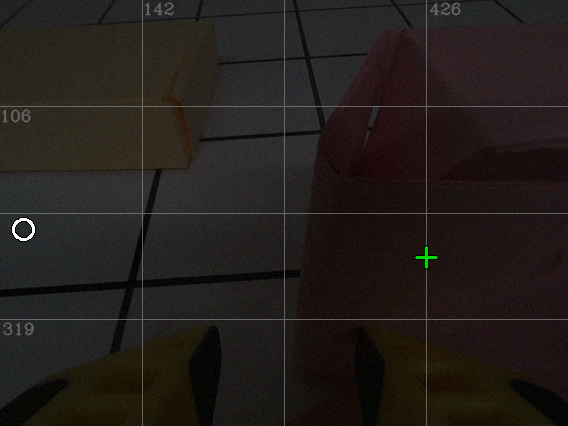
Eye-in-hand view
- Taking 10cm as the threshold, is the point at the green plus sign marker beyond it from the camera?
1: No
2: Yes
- 1
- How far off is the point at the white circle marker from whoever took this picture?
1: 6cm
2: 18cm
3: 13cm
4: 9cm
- 2
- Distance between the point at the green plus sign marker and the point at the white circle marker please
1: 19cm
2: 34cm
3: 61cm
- 1
